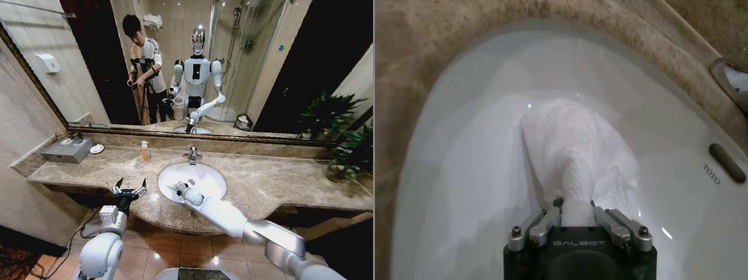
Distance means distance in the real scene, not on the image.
**Question:** Find the distance between pixel (384, 178) and pixel (407, 122).
**Answer:** 27 millimeters

**Question:** What's the z-distance of pixel (389, 173) from the camera?
**Answer:** 94 millimeters

**Question:** quick q: pixel (407, 122) under 200 millimeters from the cam?
**Answer:** Yes

**Question:** Is pixel (384, 178) more than 40 millimeters from where the picture was taken?
**Answer:** Yes

